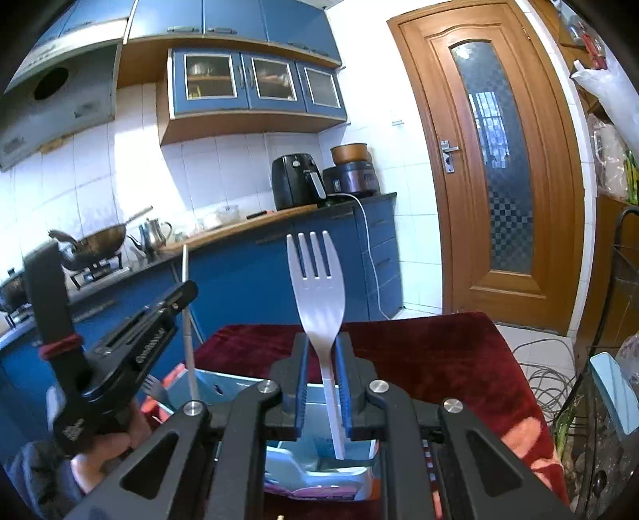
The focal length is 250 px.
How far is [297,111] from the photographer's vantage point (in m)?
1.080

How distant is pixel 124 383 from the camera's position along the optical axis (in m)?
0.087

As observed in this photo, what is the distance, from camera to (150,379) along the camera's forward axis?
0.174 meters

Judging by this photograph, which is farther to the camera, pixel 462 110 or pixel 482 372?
pixel 462 110

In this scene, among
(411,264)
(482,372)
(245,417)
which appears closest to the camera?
(245,417)

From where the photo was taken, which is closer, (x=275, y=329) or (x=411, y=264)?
(x=275, y=329)

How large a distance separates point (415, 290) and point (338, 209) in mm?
809

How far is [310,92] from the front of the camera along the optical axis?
1112 mm

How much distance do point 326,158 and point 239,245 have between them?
3.837 feet

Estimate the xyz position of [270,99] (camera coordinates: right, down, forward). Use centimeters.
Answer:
(-24.6, -87.3, 95.3)

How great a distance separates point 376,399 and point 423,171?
1404 millimetres

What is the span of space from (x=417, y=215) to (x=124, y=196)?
5.122 ft

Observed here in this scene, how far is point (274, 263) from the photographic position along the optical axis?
87.3 cm

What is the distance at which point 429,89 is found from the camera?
93.2 cm

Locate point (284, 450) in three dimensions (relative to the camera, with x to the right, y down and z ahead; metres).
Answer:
(-0.023, 0.110, 0.128)

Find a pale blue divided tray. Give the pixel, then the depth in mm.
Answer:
(319, 468), 204 mm

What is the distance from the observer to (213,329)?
72.7cm

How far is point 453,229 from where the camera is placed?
1.196m
